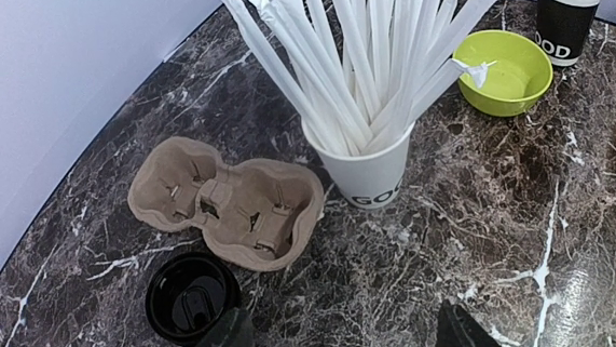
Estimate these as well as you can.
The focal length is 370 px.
[request] If I put my fingers on the left side of the black paper cup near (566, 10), from the camera's view, are they between the black paper cup and the black lid?
[reply] Yes.
[request] Scanning the photo from top to bottom, do you reach the black lid after the black paper cup?
[reply] Yes.
[request] If the black lid is going to bump into the black paper cup by moving sideways, it has to move which way in the picture, left or right?
[reply] Right.
